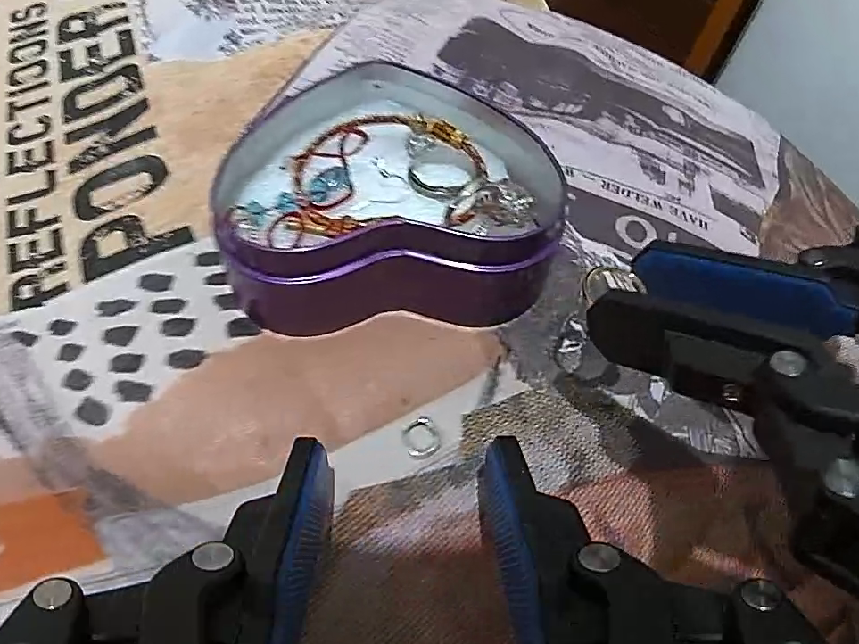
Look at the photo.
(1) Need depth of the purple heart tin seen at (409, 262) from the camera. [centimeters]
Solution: 14.3 centimeters.
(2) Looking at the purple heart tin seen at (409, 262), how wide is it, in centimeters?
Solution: 9.9 centimeters.
